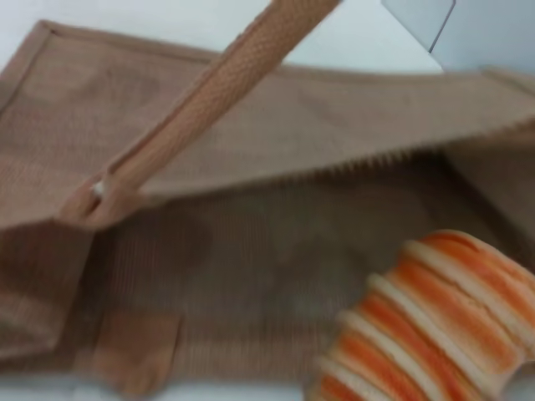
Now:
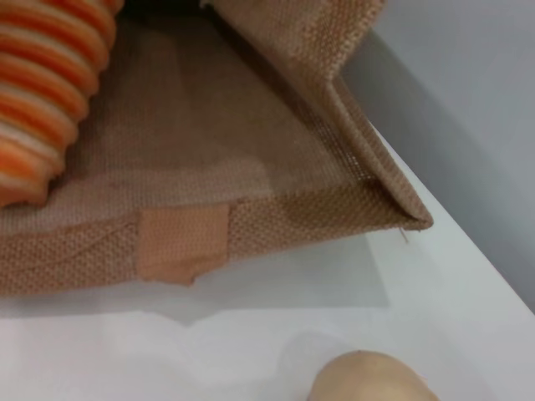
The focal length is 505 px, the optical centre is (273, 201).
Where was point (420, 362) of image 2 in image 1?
out of view
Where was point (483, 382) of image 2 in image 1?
out of view
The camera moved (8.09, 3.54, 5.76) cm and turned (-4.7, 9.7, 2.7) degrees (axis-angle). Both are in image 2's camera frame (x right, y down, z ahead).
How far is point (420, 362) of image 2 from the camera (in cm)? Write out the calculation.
In image 1: out of view, so can't triangulate
Depth by eye: about 21.2 cm
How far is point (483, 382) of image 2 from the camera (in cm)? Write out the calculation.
In image 1: out of view, so can't triangulate
Depth by eye: about 21.5 cm
